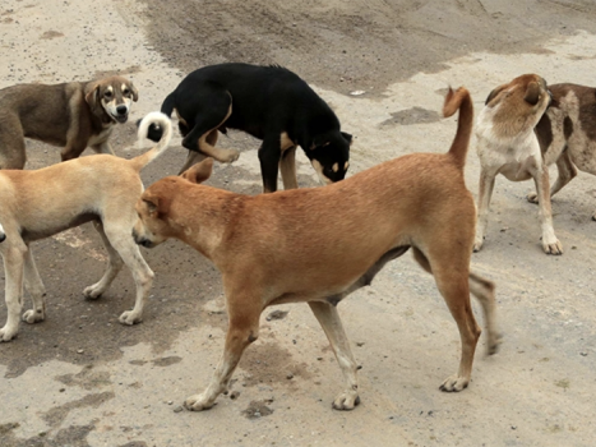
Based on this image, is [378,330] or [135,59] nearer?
[378,330]

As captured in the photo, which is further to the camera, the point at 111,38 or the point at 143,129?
the point at 111,38

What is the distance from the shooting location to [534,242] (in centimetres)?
772

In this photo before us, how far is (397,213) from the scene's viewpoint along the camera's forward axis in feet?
17.3

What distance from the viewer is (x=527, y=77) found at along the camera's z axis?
7.45m

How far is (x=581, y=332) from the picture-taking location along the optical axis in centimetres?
630

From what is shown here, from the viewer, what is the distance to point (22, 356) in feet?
20.6

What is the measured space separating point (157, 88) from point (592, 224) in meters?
5.59

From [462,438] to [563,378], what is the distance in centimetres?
95

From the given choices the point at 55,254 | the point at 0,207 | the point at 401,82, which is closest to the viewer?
the point at 0,207

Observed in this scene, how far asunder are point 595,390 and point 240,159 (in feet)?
15.8

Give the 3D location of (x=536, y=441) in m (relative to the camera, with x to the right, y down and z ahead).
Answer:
(1.35, 1.23, 5.19)

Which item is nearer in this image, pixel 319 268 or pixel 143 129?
pixel 319 268

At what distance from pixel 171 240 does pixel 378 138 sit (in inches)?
114

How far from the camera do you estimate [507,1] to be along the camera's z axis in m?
14.1

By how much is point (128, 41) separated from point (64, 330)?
6803 mm

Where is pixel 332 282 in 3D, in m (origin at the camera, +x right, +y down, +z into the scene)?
(0.20, 0.35, 5.34)

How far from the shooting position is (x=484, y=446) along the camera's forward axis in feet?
16.9

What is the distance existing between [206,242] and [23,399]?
63.9 inches

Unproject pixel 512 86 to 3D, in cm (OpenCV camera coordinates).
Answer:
(174, -111, 743)

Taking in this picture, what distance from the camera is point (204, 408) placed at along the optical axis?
554cm

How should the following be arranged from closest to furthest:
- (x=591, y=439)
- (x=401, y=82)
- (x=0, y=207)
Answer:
(x=591, y=439)
(x=0, y=207)
(x=401, y=82)

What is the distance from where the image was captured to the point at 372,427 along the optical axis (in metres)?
5.39
